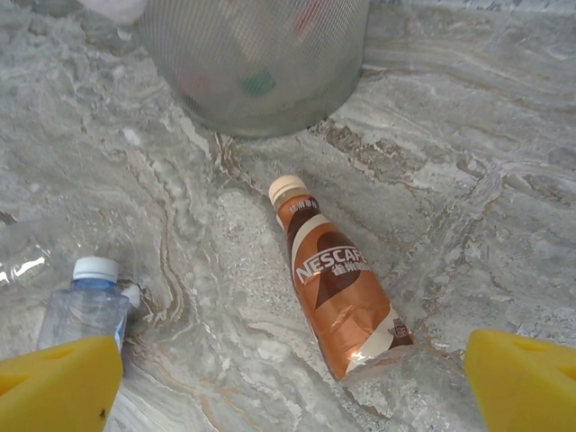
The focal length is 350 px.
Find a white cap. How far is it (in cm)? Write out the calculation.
Position in the image: (88, 267)
Edges: (95, 278), (97, 257)
Size in the image = √((97 − 95)² + (278 − 257)²) = 21 px
Real size ≈ 1.7 cm
Distance = focal length × real size / size in the image = 350 × 1.7 / 21 = 28.3 cm
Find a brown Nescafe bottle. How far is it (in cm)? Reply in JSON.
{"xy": [358, 328], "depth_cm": 20.5}
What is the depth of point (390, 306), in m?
0.225
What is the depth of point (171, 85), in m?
0.347
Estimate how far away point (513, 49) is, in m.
0.364
